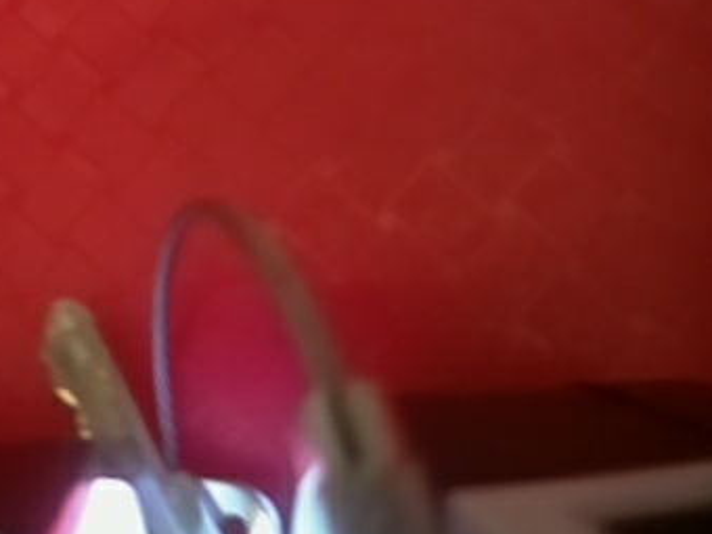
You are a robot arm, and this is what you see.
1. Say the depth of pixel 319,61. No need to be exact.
8 centimeters
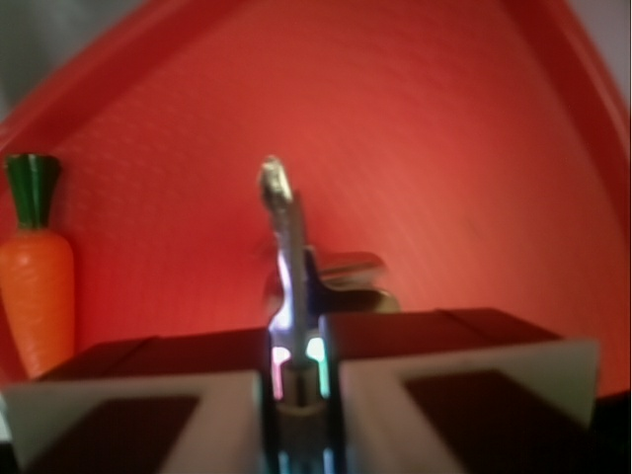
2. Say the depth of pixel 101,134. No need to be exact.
13 centimeters
